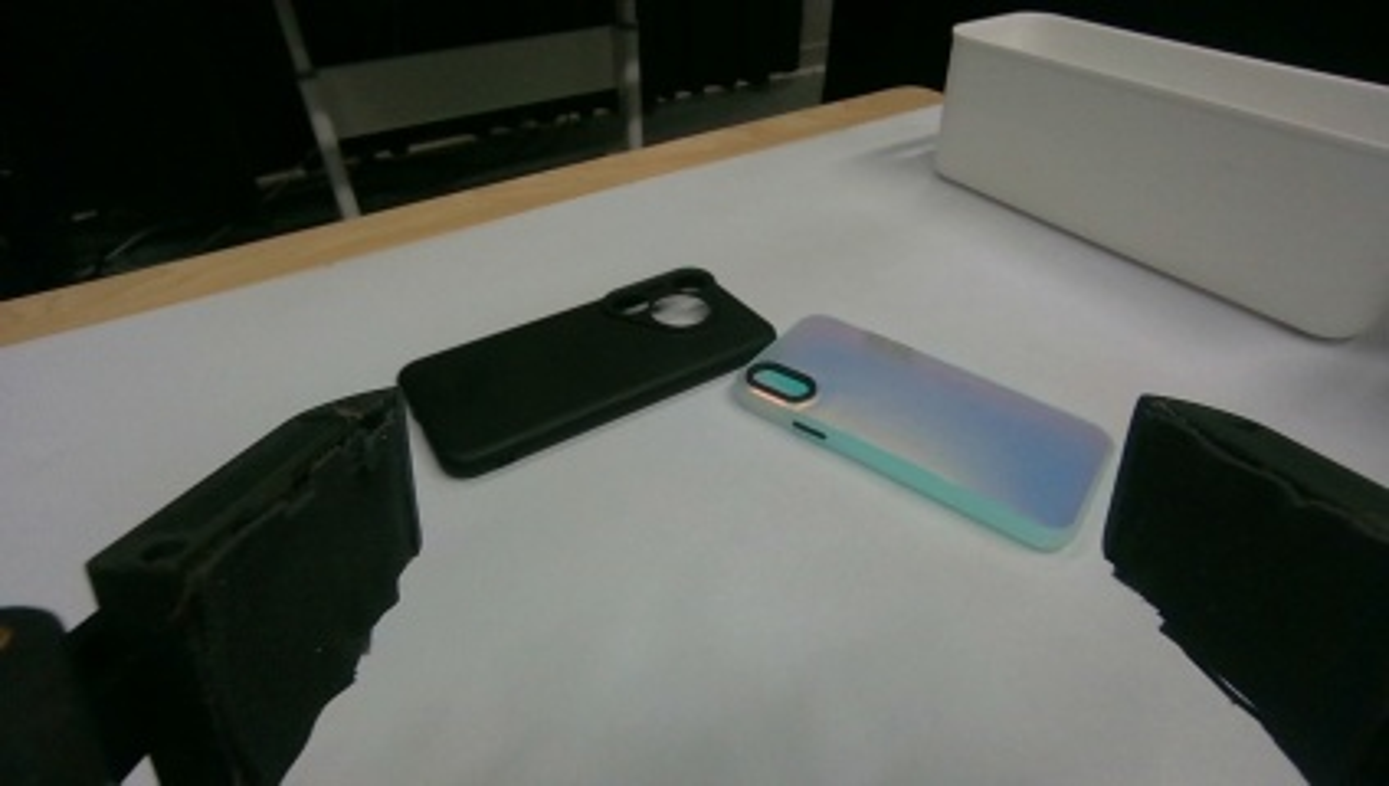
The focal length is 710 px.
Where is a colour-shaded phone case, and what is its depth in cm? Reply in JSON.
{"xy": [968, 440], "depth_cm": 28.8}
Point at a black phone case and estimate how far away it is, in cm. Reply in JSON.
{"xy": [558, 374], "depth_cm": 31.2}
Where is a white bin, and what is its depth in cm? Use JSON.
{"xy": [1197, 155], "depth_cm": 36.0}
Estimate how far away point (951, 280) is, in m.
0.395
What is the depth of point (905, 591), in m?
0.240
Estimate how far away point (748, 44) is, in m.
2.525
